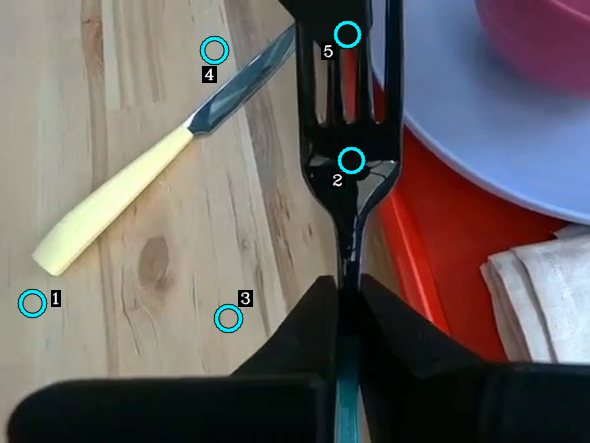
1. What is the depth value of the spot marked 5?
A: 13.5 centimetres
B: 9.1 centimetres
B: 9.1 centimetres
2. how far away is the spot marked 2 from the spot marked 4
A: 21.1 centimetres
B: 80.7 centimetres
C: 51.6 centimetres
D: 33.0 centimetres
A: 21.1 centimetres
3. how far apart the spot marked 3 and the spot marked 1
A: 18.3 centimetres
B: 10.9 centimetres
B: 10.9 centimetres
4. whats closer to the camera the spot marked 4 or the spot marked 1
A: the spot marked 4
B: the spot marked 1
B: the spot marked 1
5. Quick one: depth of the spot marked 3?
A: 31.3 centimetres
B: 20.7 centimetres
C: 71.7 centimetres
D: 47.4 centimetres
B: 20.7 centimetres
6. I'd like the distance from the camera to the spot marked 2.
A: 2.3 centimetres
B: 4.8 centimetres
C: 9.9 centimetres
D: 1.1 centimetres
C: 9.9 centimetres
